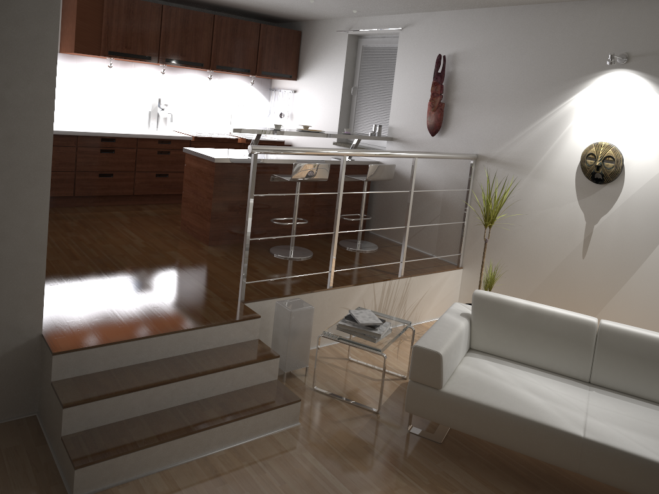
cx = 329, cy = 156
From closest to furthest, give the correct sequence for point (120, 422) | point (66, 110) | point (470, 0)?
1. point (120, 422)
2. point (470, 0)
3. point (66, 110)

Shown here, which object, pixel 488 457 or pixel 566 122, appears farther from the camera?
pixel 566 122

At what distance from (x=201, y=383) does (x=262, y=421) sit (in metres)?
0.39

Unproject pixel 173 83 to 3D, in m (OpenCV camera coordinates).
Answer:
(-1.93, -0.91, 6.96)

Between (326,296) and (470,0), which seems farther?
(470,0)

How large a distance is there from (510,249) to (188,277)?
264 cm

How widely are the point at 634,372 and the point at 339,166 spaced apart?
327 centimetres

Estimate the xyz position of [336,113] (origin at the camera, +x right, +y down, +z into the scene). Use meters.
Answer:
(0.08, -0.51, 6.67)

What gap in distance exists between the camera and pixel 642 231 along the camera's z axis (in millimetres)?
3945

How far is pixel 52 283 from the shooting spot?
371cm

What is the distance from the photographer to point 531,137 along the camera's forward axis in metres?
4.64

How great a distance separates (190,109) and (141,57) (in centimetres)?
121

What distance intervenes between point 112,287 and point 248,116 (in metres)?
4.17

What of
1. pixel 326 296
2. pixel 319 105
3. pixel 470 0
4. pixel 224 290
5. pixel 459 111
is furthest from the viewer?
pixel 319 105

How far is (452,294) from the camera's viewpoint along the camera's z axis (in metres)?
5.13

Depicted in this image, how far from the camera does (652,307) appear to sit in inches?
153

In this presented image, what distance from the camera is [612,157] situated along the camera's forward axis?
161 inches

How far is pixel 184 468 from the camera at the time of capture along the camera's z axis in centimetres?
274

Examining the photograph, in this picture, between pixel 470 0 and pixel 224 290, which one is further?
pixel 470 0

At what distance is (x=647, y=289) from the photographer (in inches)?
154

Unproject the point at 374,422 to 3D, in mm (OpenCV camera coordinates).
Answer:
(266, 1558, 3308)

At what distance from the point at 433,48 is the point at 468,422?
355 cm

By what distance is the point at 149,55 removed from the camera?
20.0ft
